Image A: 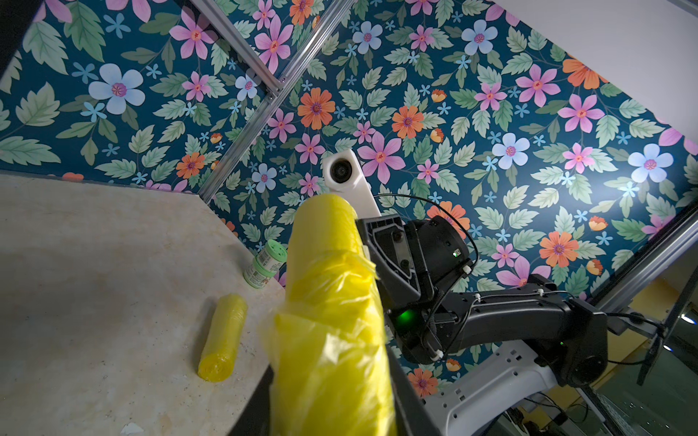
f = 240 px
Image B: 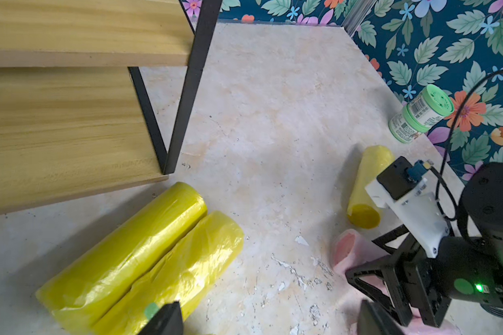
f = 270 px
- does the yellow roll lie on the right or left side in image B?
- left
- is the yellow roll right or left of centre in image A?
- left
